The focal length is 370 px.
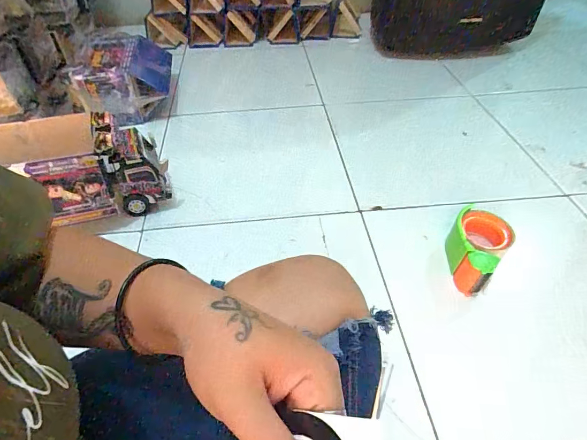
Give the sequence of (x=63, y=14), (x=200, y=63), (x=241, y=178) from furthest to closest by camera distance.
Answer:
(x=200, y=63) → (x=63, y=14) → (x=241, y=178)

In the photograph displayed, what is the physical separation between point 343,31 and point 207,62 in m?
0.505

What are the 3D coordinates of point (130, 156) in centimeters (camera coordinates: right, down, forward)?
(-27.0, -10.5, 60.0)

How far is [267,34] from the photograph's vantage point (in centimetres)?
131.1

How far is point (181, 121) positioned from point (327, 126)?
0.379 metres

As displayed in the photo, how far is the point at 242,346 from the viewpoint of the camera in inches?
6.87

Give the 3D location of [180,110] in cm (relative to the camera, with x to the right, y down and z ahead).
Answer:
(-30.1, -29.1, 96.5)

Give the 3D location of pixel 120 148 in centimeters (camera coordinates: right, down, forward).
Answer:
(-28.0, -11.6, 58.7)

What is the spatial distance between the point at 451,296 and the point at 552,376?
0.496ft

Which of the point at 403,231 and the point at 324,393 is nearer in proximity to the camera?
the point at 324,393

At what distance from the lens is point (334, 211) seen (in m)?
0.696

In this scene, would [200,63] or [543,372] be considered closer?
[543,372]

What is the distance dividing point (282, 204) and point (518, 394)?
46.2 centimetres

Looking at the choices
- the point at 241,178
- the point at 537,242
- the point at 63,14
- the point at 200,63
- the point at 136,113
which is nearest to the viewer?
the point at 537,242

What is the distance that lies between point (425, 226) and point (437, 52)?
877mm

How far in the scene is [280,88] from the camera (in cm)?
135.9

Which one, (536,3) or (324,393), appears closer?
(324,393)

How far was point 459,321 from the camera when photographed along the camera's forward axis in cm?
54.7

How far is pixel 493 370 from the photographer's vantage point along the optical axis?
49.6 cm

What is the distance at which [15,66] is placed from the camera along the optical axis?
74.8 cm

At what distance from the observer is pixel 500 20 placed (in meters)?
1.136

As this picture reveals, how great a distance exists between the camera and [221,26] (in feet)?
4.099

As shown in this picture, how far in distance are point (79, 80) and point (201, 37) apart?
0.570 m
